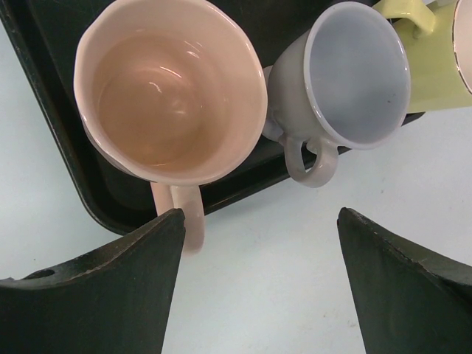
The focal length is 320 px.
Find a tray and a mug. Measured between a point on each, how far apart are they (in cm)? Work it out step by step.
Tray: pixel (45, 23), depth ~ 19.0 cm
Mug: pixel (169, 85), depth ~ 22.3 cm
Difference across the image ~ 7.1 cm
Depth difference = 22.3 - 19.0 = 3.3 cm
Total distance = sqrt(difference across the image**2 + depth difference**2) = sqrt(7.1**2 + 3.3**2) = 7.8 cm
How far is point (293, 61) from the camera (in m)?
0.180
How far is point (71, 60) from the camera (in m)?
0.197
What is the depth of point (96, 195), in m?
0.196
